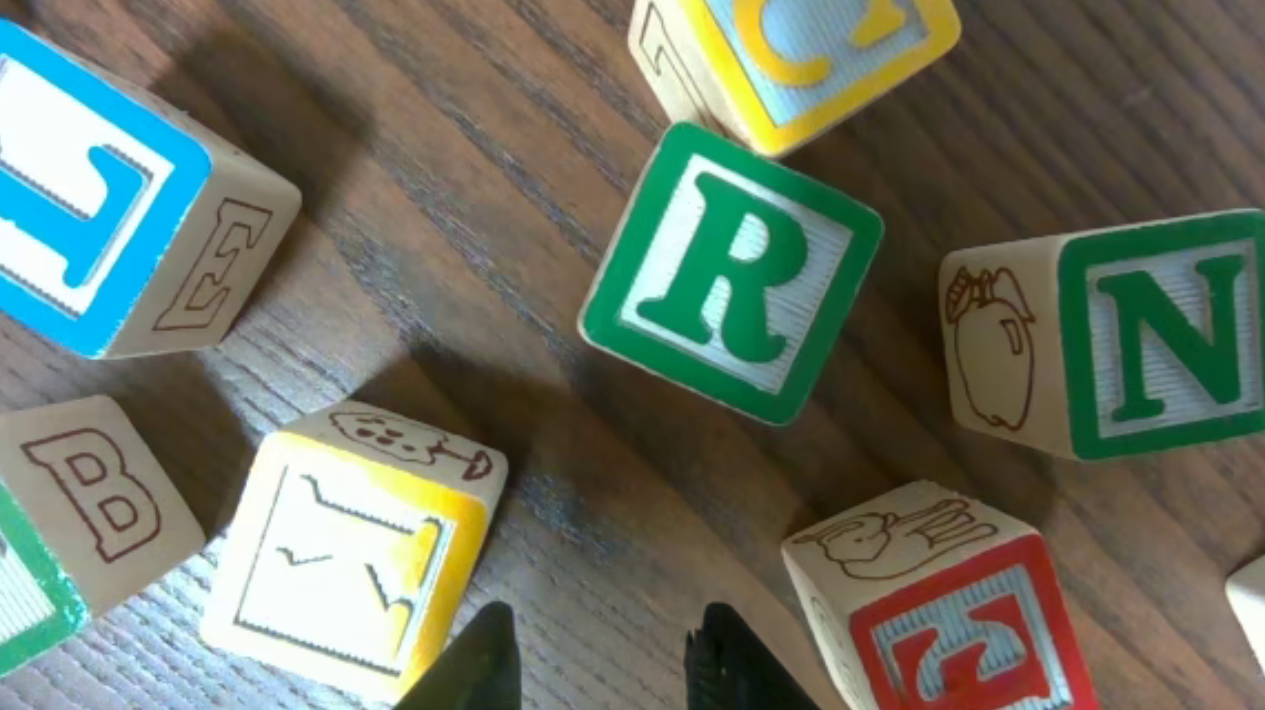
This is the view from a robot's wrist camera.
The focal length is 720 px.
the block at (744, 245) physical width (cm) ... 3
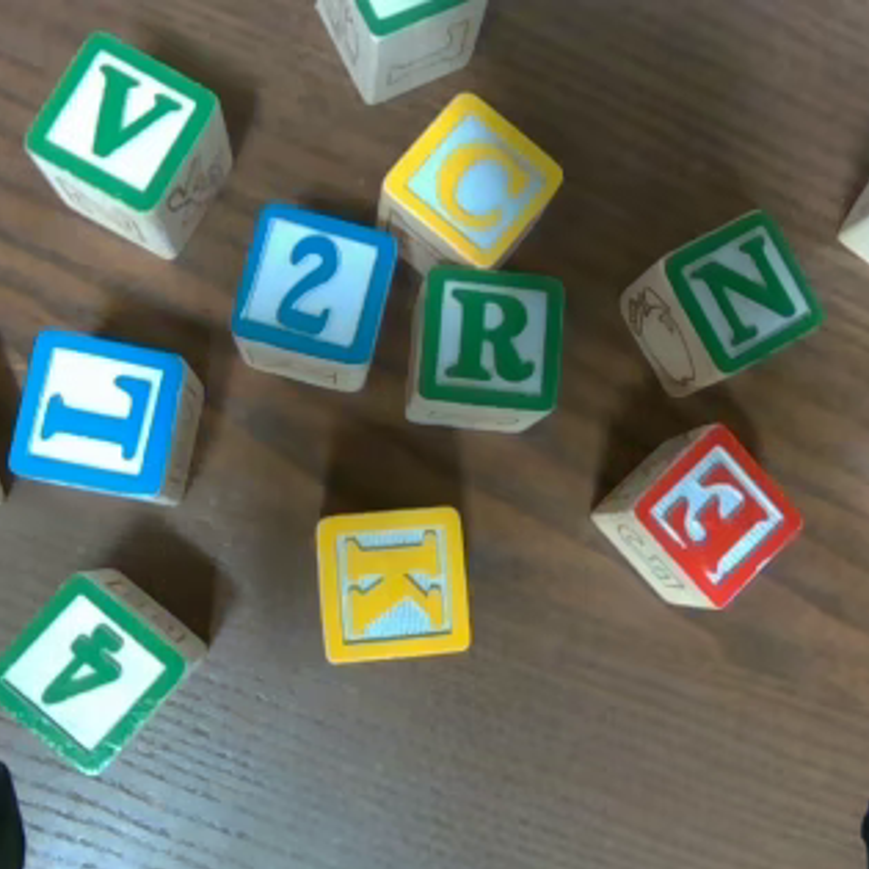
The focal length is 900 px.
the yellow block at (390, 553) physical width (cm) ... 3
